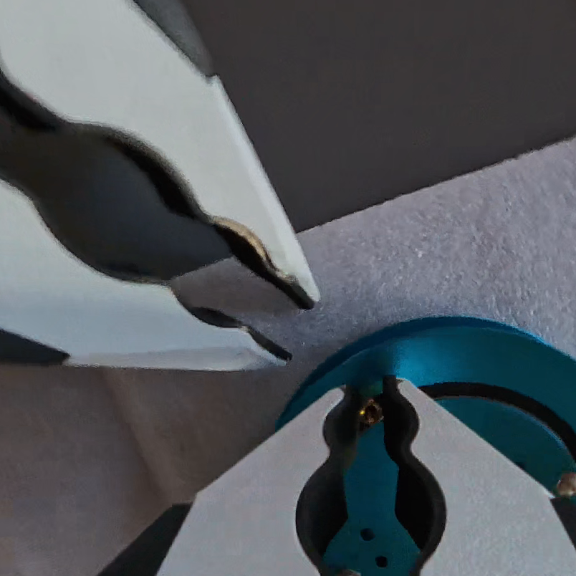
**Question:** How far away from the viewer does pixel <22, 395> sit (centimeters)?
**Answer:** It's 19.4 centimeters away.

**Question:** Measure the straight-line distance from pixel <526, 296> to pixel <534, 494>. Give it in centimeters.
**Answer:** Just about 10.2 centimeters.

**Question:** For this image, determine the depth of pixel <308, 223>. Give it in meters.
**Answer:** It's 0.186 meters away.

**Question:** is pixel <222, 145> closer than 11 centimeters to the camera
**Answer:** no

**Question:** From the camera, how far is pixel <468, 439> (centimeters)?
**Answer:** The camera is 10.4 centimeters from pixel <468, 439>.

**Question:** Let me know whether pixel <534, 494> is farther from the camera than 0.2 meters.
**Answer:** no

